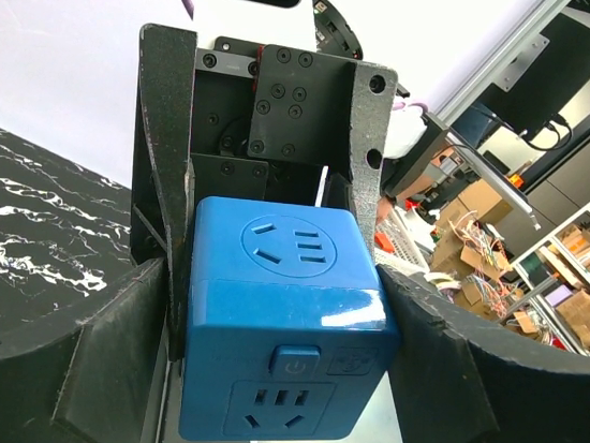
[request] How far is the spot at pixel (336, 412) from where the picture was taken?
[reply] About 134 millimetres from the camera.
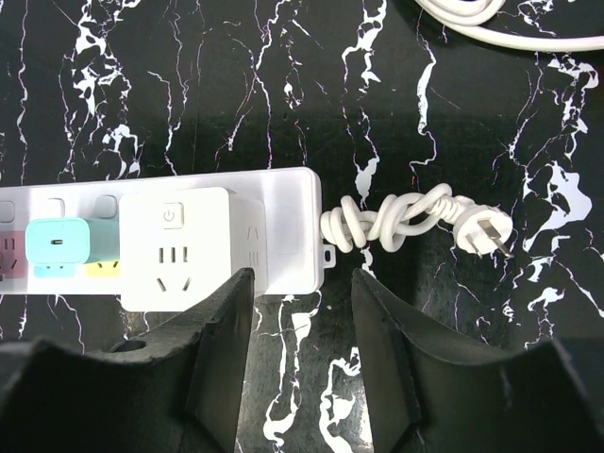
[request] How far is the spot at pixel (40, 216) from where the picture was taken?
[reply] About 260 millimetres from the camera.
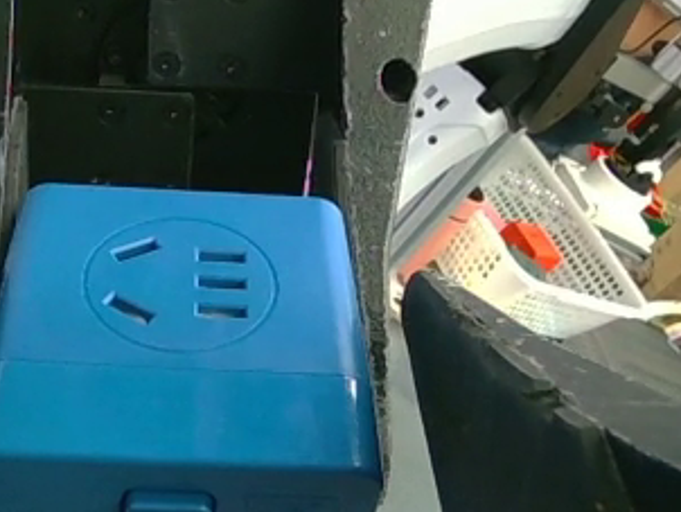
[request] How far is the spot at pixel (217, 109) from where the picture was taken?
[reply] About 212 millimetres from the camera.
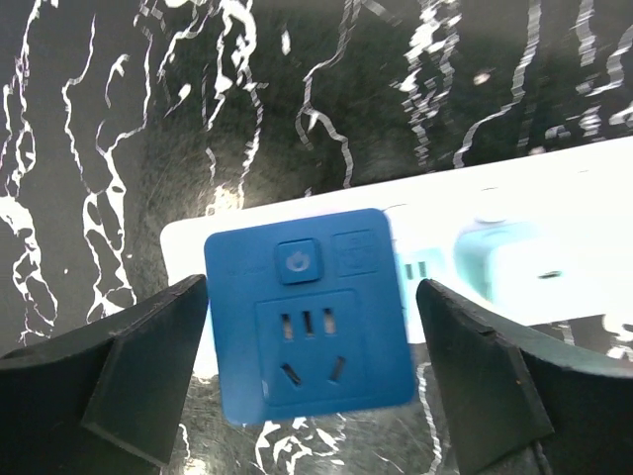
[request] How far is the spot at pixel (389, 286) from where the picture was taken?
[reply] About 123 millimetres from the camera.
